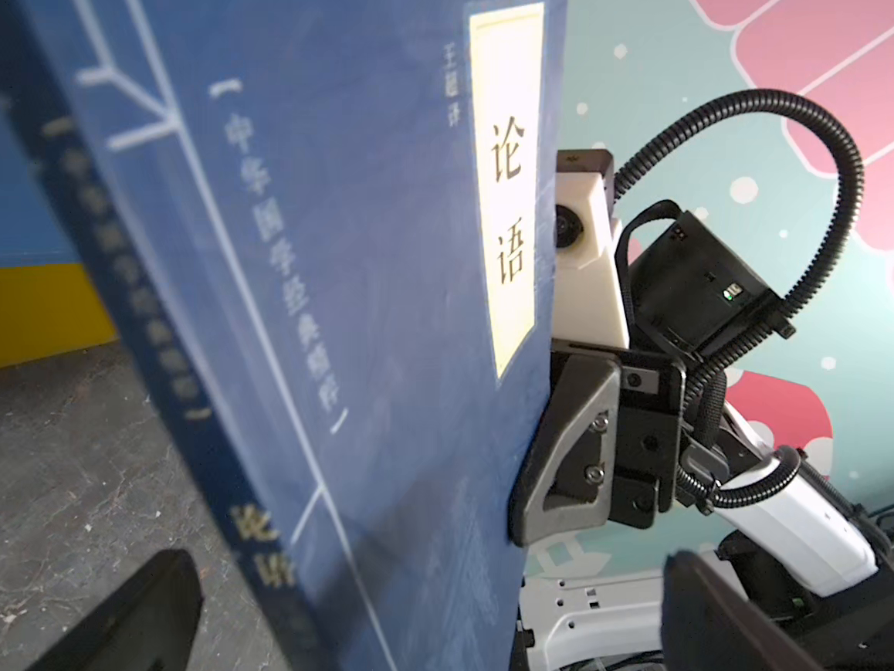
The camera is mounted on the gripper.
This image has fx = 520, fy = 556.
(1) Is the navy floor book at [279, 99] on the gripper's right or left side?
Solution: left
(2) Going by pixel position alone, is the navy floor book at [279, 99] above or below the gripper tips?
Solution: above
